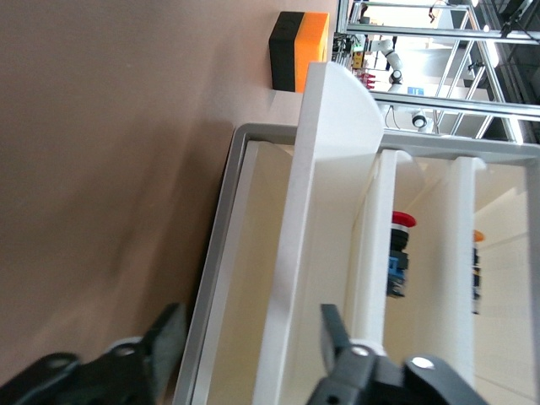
in the picture how much farther away the point at (x=300, y=164) is than the point at (x=78, y=51)
In cm, please.
~6.5 cm.
Determine whether the red-capped button at pixel (x=401, y=222) is positioned at a distance of less than 10 cm from the camera. True or false?
False.
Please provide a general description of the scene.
A grey-rimmed container with white dividers rests on a brown surface, and small components with coloured caps sit in its compartments. Dark gripper fingers appear along the lower edge, while a metal frame and robotic equipment are visible in the background.
Given the point at (x=164, y=42) and the point at (x=293, y=359), return the one farther from the camera.
The point at (x=293, y=359).
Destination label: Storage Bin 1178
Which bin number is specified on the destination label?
The destination label specifies bin number 1178.
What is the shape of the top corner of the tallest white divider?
Rounded, like a quarter circle.
how far between the point at (x=320, y=159) and the red-capped button at pixel (x=401, y=222)
In cm, please.
~9.6 cm.
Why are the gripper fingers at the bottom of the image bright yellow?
They are black, not yellow.
